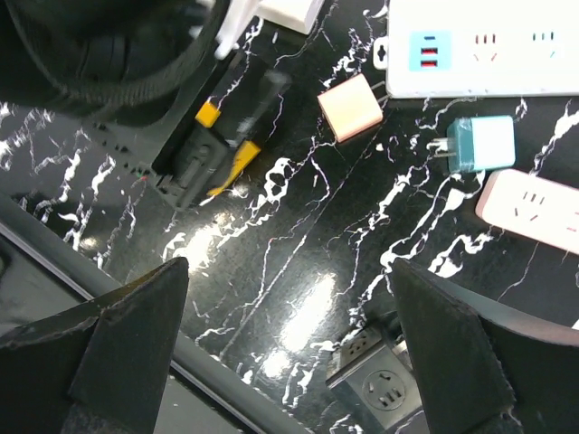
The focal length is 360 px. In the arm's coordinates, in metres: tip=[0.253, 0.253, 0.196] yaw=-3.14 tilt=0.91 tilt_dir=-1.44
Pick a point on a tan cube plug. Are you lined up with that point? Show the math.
Tan cube plug: pixel (350, 108)
Going straight down, the gripper lands at: (325, 247)
Offset right in the picture ≈ 0.025 m
Offset up in the picture ≈ 0.118 m
Picture right, in the arm's axes = (cos(yaw), sin(yaw)) = (cos(-3.14), sin(-3.14)) = (-1.000, -0.002)
Picture up, in the arm's axes = (-sin(yaw), cos(yaw)) = (0.002, -1.000)
Move = offset right × picture right + offset up × picture up = 0.025 × (-1.000, -0.002) + 0.118 × (0.002, -1.000) = (-0.025, -0.118) m
Target = tip + move = (0.253, 0.253) + (-0.025, -0.118) = (0.228, 0.135) m
Distance to move = √((-0.025)² + (-0.118)²) = 0.121 m
Lined up (within 0.02 m)? 0.121 ≥ 0.02, so no
